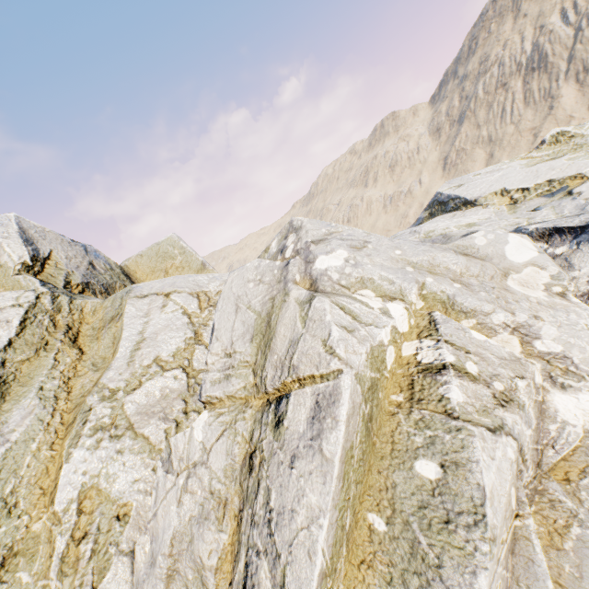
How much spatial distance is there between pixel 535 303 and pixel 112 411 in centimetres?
860

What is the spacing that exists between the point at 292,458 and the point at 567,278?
16.7 ft

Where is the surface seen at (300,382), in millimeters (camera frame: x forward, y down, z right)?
(4445, 1327, 90)

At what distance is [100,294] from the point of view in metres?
10.9

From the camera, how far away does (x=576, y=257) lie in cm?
539

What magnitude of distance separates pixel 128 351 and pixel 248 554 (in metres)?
5.59

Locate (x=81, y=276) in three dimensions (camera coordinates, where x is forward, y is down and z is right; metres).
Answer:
(10.35, -0.63, -7.49)

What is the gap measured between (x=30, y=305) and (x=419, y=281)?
31.7 ft

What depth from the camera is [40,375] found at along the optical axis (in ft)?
24.0

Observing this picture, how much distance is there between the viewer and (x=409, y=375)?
446cm

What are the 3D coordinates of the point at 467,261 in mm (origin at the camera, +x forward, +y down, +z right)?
(5254, -583, 3078)

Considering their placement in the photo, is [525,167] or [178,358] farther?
[525,167]

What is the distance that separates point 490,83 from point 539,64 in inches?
408

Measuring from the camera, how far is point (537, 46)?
1880 inches

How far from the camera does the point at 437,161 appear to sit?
63844mm

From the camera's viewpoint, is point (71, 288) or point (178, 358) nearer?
point (178, 358)

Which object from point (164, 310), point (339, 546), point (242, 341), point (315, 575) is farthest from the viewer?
point (164, 310)

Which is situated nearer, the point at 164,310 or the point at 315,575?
the point at 315,575

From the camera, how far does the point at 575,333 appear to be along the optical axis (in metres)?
4.04

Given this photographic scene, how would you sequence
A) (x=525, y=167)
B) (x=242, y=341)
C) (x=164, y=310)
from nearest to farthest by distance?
(x=242, y=341), (x=164, y=310), (x=525, y=167)

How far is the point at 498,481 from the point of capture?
10.3ft

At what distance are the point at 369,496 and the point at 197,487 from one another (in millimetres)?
3049

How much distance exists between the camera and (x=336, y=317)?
454cm
